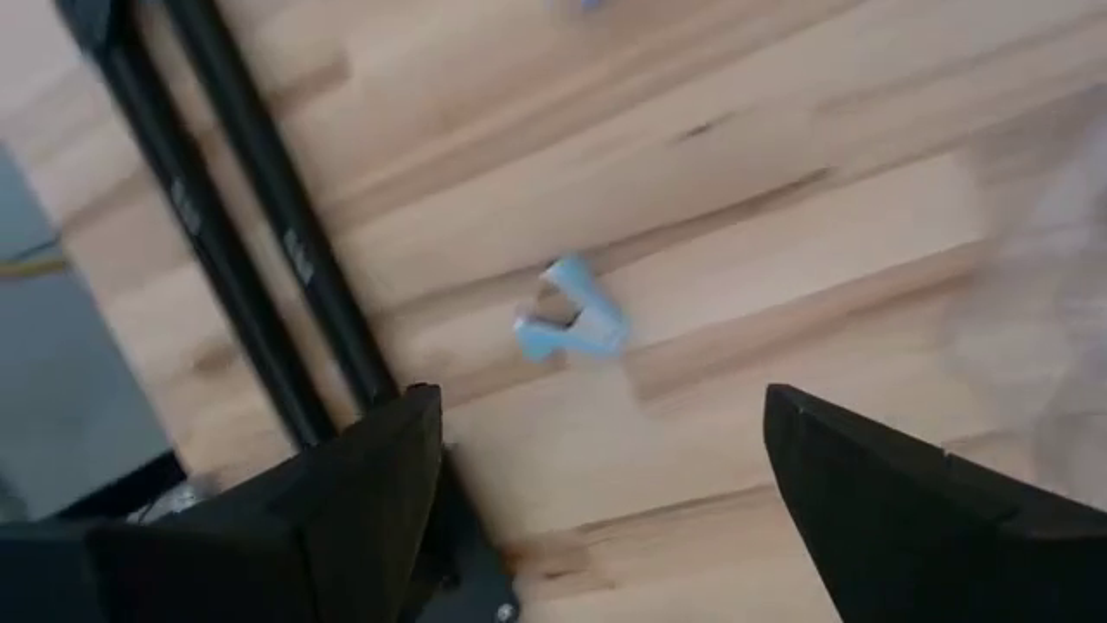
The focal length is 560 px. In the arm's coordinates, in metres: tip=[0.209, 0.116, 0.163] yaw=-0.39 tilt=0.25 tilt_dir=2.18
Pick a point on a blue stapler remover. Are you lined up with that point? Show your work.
Blue stapler remover: at (594, 336)
Spot straight below the gripper: (657, 280)
Error right in the image ~ -0.029 m
Error up in the image ~ -0.028 m
Image right, in the arm's axes = (cos(yaw), sin(yaw)) = (cos(-0.39), sin(-0.39)) = (0.925, -0.380)
Image up, in the arm's axes = (-sin(yaw), cos(yaw)) = (0.380, 0.925)
Move = error right * image right + error up * image up = -0.029 * (0.925, -0.380) + (-0.028) * (0.380, 0.925) = (-0.037, -0.015) m
Target = tip + move = (0.209, 0.116) + (-0.037, -0.015) = (0.172, 0.101) m
Length of the move = sqrt((-0.037)**2 + (-0.015)**2) = 0.040 m
Lined up (within 0.02 m)? 0.040 >= 0.02, so no
